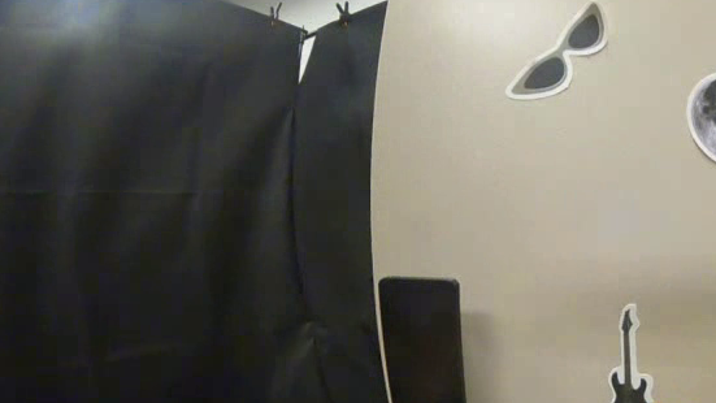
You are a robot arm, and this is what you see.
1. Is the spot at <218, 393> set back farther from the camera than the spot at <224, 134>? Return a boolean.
false
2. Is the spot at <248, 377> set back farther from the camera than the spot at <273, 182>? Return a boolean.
false
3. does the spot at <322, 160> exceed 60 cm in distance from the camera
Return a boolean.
true
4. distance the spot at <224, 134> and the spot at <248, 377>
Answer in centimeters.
I'd say 63.4 cm.
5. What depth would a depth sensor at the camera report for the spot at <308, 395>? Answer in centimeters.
Somewhere near 96.7 cm.
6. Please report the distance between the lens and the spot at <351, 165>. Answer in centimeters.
Around 102.2 cm.
